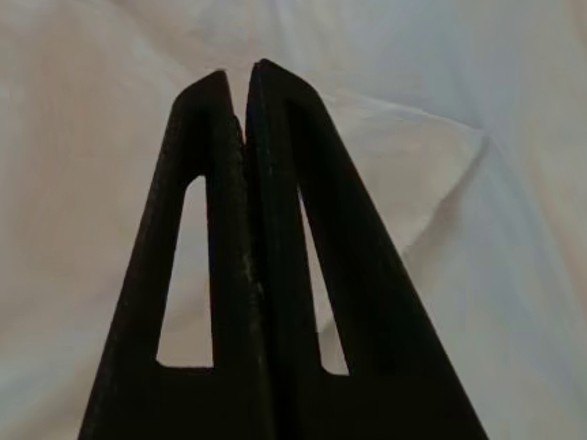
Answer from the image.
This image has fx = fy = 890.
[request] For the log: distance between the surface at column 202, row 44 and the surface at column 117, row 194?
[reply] 153 mm
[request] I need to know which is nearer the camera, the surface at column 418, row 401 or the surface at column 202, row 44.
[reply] The surface at column 418, row 401
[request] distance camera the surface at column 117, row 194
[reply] 331 mm
